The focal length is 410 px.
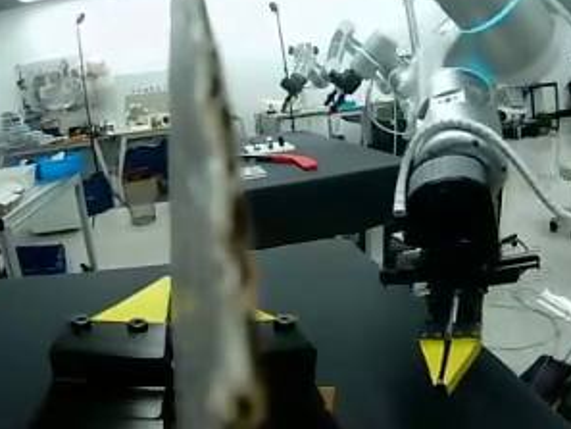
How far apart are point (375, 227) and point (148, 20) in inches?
159.14

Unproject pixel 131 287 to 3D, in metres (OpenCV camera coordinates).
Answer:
(-0.240, 0.124, 0.613)

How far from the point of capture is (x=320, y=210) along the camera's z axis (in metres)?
1.224

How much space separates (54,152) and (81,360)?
14.589 ft

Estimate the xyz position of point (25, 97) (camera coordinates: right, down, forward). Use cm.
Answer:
(-305.3, -133.5, 393.3)

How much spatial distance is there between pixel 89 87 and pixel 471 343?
187.57 inches

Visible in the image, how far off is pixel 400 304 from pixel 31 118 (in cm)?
477.9

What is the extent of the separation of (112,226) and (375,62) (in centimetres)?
273.3

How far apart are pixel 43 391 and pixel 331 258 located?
0.477m

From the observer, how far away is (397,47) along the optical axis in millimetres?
1335

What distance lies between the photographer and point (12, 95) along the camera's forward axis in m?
3.873

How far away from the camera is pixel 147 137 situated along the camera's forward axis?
4020 millimetres

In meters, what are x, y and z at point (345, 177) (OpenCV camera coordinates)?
(0.182, -0.105, 1.222)

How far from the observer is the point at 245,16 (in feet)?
14.369

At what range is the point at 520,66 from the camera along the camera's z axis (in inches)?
14.24

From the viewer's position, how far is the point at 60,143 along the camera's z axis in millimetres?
3774

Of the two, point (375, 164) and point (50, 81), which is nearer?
point (375, 164)

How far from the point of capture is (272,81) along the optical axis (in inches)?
180.94

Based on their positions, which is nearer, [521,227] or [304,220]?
[304,220]

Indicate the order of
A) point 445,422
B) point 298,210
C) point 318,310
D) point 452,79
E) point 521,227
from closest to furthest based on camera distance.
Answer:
1. point 445,422
2. point 452,79
3. point 318,310
4. point 298,210
5. point 521,227

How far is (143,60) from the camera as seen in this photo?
4.216m

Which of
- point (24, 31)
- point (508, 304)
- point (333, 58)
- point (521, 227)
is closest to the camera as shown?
point (508, 304)
